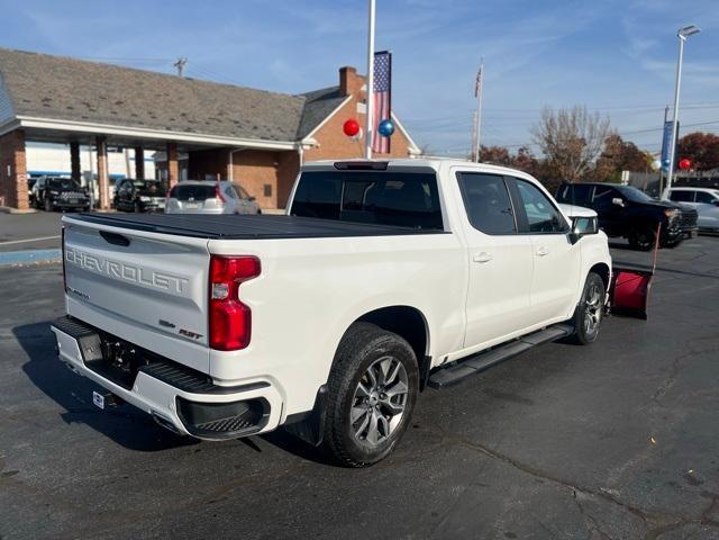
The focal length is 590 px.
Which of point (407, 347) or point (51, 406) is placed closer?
point (407, 347)

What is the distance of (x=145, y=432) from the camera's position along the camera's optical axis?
163 inches

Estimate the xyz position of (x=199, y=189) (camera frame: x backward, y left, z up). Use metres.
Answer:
(-17.61, 4.75, 2.38)

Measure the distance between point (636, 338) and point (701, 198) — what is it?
61.5 ft

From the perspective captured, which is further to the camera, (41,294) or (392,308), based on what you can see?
(41,294)

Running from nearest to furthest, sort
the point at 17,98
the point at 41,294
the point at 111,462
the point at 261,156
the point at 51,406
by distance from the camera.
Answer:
1. the point at 111,462
2. the point at 51,406
3. the point at 41,294
4. the point at 17,98
5. the point at 261,156

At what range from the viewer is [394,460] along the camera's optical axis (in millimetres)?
3826

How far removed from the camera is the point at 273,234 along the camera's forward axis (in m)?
3.13

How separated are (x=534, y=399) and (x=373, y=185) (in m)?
2.23

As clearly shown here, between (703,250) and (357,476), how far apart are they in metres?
17.2

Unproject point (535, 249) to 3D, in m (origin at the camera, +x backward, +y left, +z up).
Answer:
(-5.14, -1.52, 0.18)

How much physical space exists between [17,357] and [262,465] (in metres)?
3.39

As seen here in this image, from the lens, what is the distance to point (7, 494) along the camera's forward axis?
3.32m

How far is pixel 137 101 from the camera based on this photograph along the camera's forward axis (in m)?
27.3

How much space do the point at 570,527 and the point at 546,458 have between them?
80cm

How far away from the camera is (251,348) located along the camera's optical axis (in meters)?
2.92

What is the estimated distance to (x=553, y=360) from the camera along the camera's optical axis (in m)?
6.09

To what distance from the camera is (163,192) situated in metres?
26.2

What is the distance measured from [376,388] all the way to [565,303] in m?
2.92

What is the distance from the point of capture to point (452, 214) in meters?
4.31

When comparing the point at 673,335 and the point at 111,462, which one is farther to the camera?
the point at 673,335

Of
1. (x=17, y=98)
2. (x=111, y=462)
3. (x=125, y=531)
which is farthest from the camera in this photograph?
(x=17, y=98)

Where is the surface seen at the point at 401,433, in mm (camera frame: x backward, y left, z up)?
(-3914, -278, -1078)
